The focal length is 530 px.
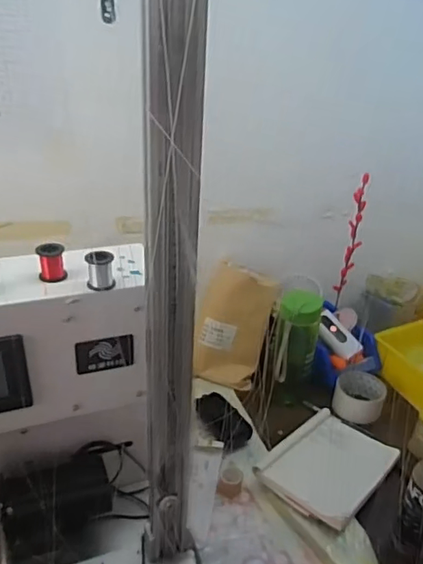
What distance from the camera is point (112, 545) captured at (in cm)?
62.8

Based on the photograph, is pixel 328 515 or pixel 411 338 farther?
pixel 411 338

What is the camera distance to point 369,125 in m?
0.979

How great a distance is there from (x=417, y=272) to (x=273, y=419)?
393 mm

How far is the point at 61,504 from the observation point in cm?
61.9

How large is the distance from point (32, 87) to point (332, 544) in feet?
2.275

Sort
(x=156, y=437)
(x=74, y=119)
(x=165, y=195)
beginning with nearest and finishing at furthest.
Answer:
(x=165, y=195)
(x=156, y=437)
(x=74, y=119)

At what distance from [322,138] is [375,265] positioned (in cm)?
26.3

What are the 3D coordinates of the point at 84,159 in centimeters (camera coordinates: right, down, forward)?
(-17.2, -16.5, 75.2)

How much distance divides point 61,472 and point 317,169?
2.375ft

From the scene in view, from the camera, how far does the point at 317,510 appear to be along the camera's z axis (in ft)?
2.183

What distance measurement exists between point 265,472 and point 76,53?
59.6 centimetres

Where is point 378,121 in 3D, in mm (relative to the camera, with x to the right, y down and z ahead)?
(303, -288, 970)

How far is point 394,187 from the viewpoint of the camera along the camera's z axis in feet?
3.233

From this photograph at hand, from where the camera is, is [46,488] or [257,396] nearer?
[46,488]

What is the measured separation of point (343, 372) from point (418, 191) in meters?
0.366

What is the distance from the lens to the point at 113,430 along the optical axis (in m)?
0.660

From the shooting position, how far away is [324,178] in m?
1.043

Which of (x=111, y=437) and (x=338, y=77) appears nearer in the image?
(x=111, y=437)

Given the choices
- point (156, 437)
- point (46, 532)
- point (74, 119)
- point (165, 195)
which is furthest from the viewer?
point (74, 119)

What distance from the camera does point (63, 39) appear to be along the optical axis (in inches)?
27.06

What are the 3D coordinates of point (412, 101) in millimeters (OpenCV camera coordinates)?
(351, -313, 935)

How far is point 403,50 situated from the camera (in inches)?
35.95
